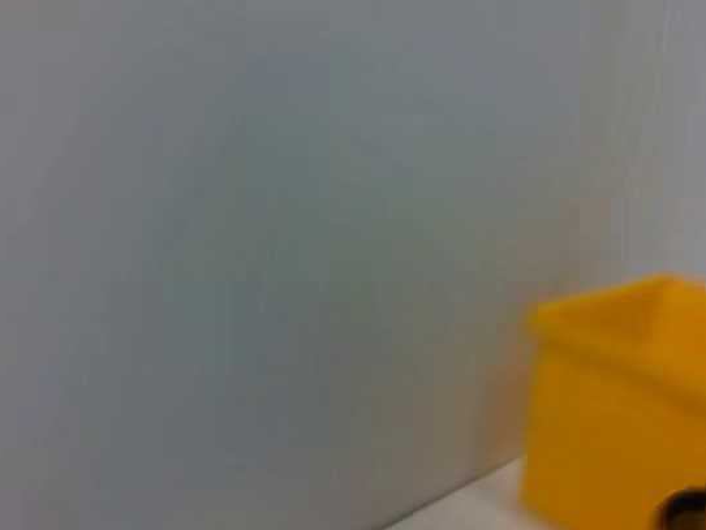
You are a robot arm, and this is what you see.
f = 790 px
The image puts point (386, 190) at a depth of 35.5 cm.
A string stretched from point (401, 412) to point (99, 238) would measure 20.2 cm.
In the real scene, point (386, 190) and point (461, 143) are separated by 5.1 cm, point to point.
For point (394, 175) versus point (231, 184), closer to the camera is point (231, 184).
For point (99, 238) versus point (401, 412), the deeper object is point (401, 412).
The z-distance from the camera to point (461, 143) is 38.1 cm.
